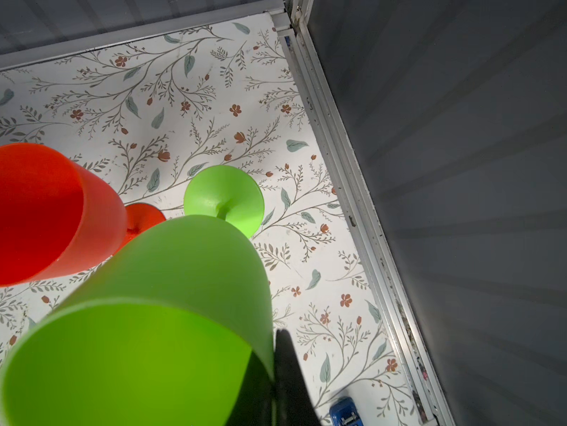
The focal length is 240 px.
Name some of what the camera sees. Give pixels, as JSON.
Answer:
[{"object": "red glass", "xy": [20, 214]}, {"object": "loose green glass", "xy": [167, 313]}]

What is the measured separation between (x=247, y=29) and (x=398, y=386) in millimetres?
520

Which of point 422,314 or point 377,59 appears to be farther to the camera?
point 422,314

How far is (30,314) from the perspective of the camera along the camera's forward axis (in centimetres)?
27.2

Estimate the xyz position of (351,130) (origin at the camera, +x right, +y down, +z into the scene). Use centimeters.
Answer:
(11.0, -12.8, 39.4)

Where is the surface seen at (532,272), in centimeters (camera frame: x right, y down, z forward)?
(20.1, 4.4, 20.3)

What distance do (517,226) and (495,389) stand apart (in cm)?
19.3

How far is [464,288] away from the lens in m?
0.274

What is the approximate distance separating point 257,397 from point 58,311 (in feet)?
0.183

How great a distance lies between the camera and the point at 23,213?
0.169m

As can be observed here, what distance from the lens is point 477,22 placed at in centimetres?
18.4

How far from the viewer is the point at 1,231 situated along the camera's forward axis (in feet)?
0.514

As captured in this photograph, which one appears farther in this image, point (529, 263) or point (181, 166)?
point (181, 166)

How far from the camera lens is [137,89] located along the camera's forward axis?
324mm

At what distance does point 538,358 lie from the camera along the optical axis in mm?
221

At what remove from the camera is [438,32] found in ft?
0.699

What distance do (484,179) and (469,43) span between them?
104 mm

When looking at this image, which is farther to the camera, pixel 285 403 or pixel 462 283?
pixel 462 283
